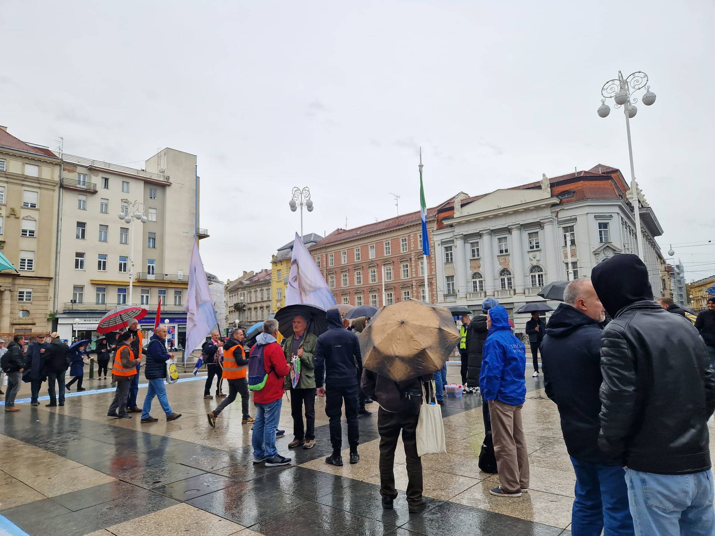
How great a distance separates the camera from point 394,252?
58062 millimetres

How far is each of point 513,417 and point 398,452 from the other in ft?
7.09

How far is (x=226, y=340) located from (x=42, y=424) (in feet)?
12.8

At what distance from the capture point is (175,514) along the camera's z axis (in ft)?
14.7

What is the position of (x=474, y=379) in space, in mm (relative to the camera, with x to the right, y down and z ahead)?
(2031, 1941, 8055)

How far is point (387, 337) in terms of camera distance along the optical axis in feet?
14.6

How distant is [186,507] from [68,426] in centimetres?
580

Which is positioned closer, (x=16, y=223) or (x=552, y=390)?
(x=552, y=390)

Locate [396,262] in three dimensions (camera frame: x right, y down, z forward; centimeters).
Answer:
(480, -72, 5759)

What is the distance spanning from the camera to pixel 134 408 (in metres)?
10.4

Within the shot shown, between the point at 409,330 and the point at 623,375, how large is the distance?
2301 millimetres

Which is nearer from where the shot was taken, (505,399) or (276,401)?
(505,399)

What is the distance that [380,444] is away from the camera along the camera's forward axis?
174 inches

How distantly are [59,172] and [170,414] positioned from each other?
43510 mm

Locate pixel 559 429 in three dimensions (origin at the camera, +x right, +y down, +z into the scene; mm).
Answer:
(3166, 2536, 7254)

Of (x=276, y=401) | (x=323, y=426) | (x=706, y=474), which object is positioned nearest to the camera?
(x=706, y=474)

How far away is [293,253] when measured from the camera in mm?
14109

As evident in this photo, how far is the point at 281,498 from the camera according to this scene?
4.76m

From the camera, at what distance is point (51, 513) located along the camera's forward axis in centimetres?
463

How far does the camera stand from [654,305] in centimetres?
237

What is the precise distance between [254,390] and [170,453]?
1.86m

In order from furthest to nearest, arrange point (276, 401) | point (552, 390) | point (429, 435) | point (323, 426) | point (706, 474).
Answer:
point (323, 426), point (276, 401), point (429, 435), point (552, 390), point (706, 474)

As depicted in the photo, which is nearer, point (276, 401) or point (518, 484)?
point (518, 484)
